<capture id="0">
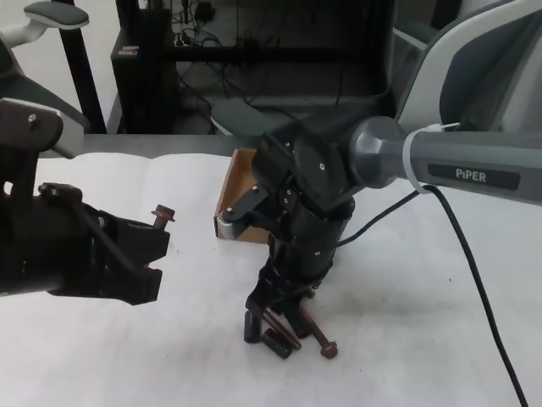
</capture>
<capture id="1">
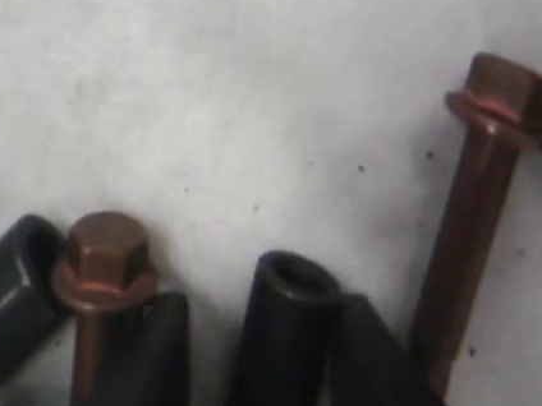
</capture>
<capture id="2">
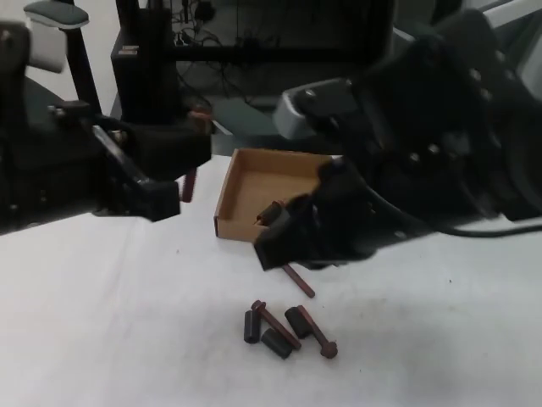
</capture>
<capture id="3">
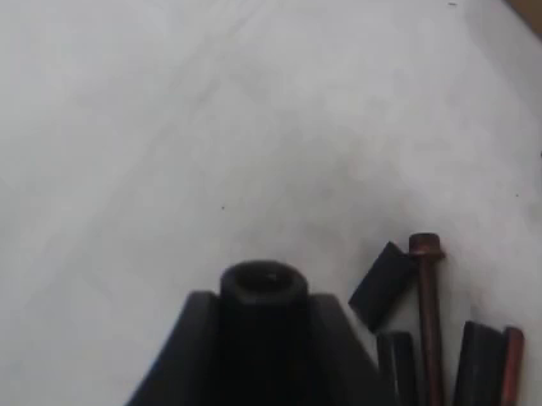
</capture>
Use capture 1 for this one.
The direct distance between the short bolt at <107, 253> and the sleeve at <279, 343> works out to 3.2 centimetres.
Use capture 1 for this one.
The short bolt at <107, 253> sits 10.7 centimetres from the camera.
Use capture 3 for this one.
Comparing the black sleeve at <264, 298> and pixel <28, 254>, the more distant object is pixel <28, 254>.
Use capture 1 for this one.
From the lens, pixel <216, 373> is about 13.4 centimetres away.
